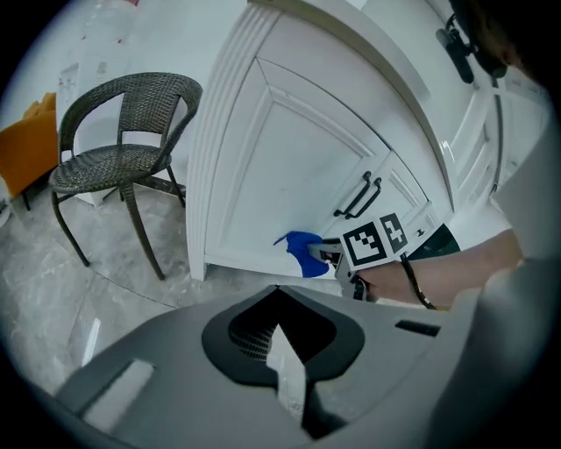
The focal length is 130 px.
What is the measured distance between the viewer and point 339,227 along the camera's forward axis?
13.23 inches

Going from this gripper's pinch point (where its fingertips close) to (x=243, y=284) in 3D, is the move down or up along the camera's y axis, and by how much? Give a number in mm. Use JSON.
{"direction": "down", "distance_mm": 226}

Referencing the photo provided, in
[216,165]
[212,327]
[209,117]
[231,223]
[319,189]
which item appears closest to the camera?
[212,327]

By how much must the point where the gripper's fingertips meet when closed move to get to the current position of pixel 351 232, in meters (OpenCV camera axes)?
(0.097, -0.036, 0.069)

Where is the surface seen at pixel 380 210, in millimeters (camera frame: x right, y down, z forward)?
(281, -31, 313)

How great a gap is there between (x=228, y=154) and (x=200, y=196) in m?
0.105

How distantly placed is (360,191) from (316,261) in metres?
0.185

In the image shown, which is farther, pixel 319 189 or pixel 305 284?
pixel 305 284

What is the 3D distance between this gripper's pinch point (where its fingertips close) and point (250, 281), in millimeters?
524

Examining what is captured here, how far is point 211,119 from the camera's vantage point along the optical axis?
157mm

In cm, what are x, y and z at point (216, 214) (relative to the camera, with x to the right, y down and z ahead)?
(-13.7, -1.5, 27.2)

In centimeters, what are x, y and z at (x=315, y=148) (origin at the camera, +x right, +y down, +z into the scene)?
(6.1, -12.5, 20.7)

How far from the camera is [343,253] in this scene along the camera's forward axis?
19.8cm

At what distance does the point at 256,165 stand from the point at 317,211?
16.9cm

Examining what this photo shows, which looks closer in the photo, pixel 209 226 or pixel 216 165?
pixel 216 165

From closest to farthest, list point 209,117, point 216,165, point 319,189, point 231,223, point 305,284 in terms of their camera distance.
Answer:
point 209,117 < point 216,165 < point 319,189 < point 231,223 < point 305,284

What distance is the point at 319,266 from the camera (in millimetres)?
297

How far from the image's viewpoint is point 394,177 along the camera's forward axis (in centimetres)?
24.7

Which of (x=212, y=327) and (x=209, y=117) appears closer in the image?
(x=212, y=327)

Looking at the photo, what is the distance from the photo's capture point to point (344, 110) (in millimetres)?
162

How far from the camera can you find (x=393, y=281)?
0.463ft

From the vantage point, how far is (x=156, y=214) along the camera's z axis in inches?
22.52

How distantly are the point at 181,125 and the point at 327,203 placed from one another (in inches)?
16.68

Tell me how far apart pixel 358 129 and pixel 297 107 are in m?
0.114

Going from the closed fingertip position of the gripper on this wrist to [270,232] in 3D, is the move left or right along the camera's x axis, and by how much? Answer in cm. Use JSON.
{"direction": "left", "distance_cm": 3.1}

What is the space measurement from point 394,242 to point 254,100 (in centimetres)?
27.4

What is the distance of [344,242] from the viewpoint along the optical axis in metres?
0.186
